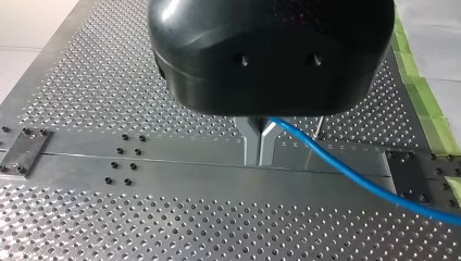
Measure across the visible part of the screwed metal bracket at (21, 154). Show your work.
Actual span ≈ 9.6 cm
Endpoints: (10, 176), (37, 128)
Span in pixels = √((37 - 10)² + (176 - 128)²) = 55 px
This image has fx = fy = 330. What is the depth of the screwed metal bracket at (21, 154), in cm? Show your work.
Distance from the camera = focal length × actual span / span in pixels = 330 × 9.6 / 55 = 57.6 cm
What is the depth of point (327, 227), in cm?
47.4
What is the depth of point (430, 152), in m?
0.57
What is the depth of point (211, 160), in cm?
54.8
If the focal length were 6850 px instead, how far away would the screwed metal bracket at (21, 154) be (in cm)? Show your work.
Distance from the camera = focal length × actual span / span in pixels = 6850 × 9.6 / 55 = 1195.6 cm
